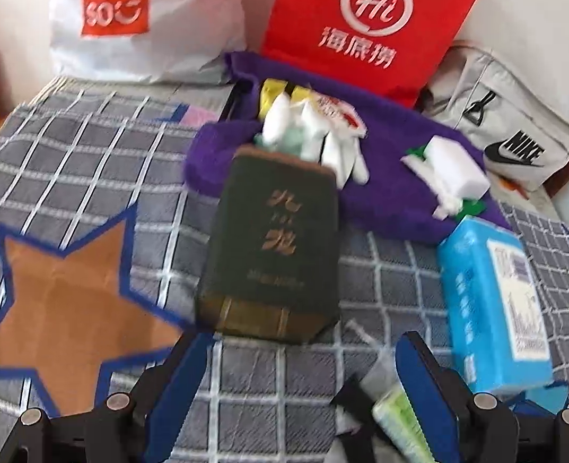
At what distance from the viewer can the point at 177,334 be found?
0.199 m

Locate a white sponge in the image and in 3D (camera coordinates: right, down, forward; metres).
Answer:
[458, 164], at (0.202, -0.081, 0.339)

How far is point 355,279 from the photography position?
264 mm

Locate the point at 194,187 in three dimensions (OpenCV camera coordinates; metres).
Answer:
(-0.075, -0.037, 0.265)

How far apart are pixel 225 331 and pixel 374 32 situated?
36.8 cm

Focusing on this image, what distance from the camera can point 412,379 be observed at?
91 mm

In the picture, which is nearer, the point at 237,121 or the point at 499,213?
the point at 237,121

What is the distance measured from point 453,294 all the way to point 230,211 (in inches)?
8.38

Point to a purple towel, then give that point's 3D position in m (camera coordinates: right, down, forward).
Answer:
(392, 191), at (0.114, -0.044, 0.334)

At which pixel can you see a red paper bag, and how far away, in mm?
[376, 0], 302 mm

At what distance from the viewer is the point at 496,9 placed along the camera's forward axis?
0.367m

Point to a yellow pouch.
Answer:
[272,90]

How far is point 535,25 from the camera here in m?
0.367

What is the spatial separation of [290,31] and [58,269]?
35.7 centimetres

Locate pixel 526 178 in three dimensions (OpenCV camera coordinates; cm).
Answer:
(43.2, -10.4, 46.2)

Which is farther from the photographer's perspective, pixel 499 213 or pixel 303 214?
pixel 499 213

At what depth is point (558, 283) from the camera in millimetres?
361

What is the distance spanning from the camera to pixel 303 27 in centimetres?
34.4

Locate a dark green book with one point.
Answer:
[275, 249]

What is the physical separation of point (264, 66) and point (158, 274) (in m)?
0.285

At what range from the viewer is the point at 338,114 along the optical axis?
0.319m

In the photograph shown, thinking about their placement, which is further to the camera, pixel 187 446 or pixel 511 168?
pixel 511 168

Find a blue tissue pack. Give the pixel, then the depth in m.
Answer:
(492,302), 0.218 m
